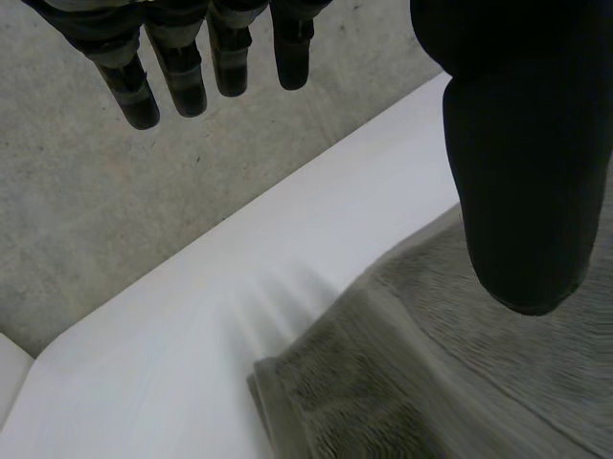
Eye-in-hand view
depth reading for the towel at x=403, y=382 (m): 0.200
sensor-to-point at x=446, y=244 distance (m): 0.276
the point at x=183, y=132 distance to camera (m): 0.547
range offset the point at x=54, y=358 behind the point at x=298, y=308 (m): 0.188
